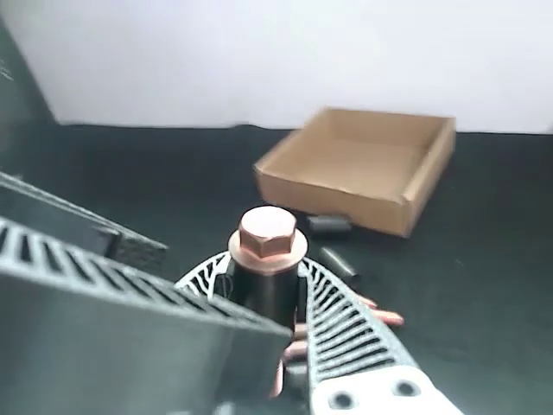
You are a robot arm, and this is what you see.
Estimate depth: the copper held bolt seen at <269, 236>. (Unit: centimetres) 11.7 centimetres
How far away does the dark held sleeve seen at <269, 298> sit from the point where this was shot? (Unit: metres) 0.123 metres
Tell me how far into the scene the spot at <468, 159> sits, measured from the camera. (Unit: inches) 16.3 inches
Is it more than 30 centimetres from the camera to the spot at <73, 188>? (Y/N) Y
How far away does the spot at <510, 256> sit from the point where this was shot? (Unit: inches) 11.7 inches
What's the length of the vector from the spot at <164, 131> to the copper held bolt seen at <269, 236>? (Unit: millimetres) 557 millimetres
